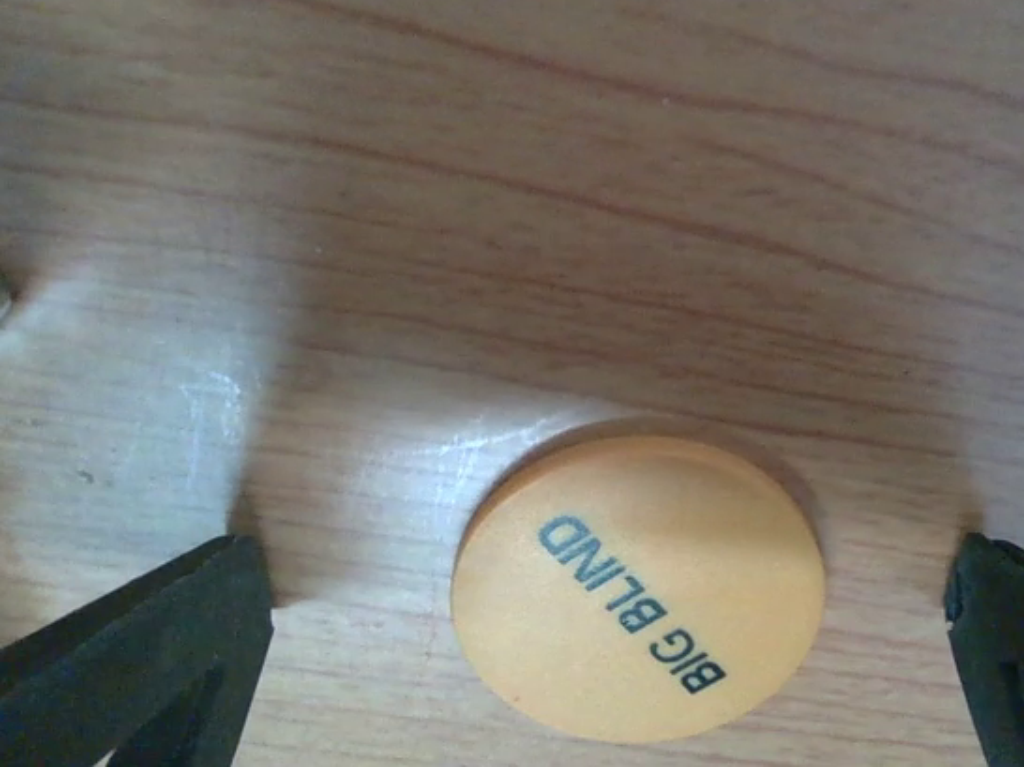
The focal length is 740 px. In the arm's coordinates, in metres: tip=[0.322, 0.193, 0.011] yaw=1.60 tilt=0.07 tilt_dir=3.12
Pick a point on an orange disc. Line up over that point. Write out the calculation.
Orange disc: pixel (640, 593)
Going straight down, the gripper lands at: (609, 576)
Gap right in the picture: about 0.004 m
Gap up in the picture: about 0.000 m
Picture right, in the arm's axes = (cos(yaw), sin(yaw)) = (cos(1.60), sin(1.60)) = (-0.029, 1.000)
Picture up, in the arm's axes = (-sin(yaw), cos(yaw)) = (-1.000, -0.029)
Move = gap right * picture right + gap up * picture up = 0.004 * (-0.029, 1.000) + 0.000 * (-1.000, -0.029) = (0.000, 0.004) m
Goal = tip + move = (0.322, 0.193) + (0.000, 0.004) = (0.322, 0.197) m
Distance to move = sqrt(0.000^2 + 0.004^2) = 0.004 m
Lined up already (within 0.02 m)? 0.004 < 0.02, so yes
